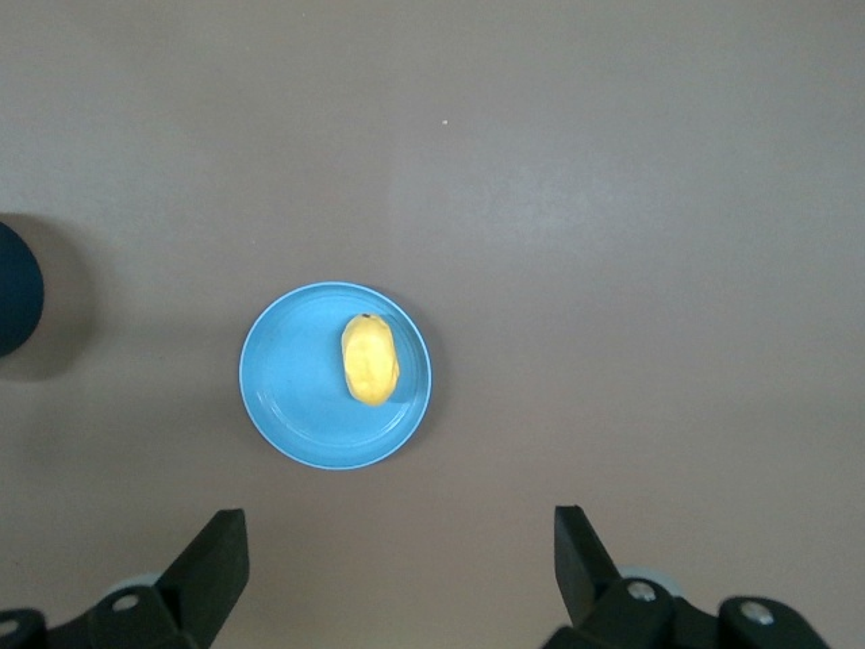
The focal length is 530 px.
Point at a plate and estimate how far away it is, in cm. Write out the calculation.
Location: (299, 402)
Opposite edges: (239, 375), (430, 375)
Apparent size = 430 - 239 = 191 px
Actual size ~ 19.6 cm
Distance from the camera = focal length * actual size / apparent size = 530 * 19.6 / 191 = 54.4 cm
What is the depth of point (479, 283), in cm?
54.7
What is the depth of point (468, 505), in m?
0.580
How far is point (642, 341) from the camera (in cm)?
55.5
